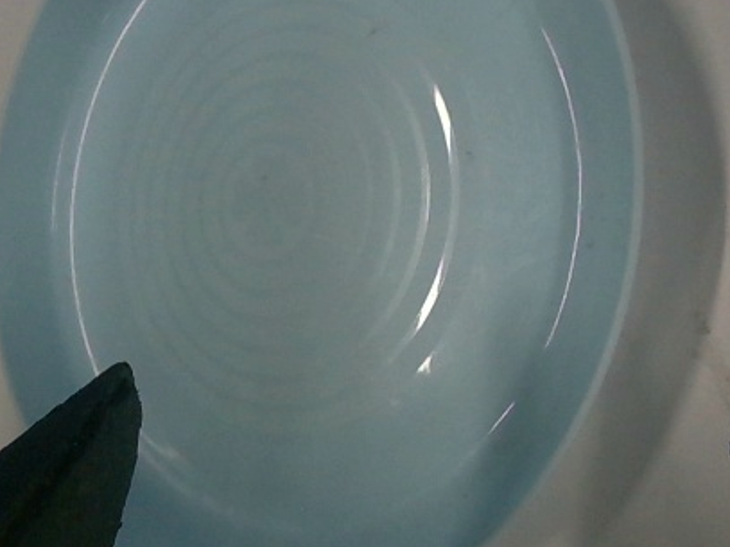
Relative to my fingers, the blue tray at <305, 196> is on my left.
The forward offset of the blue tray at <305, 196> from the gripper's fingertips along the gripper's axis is 75 millimetres.
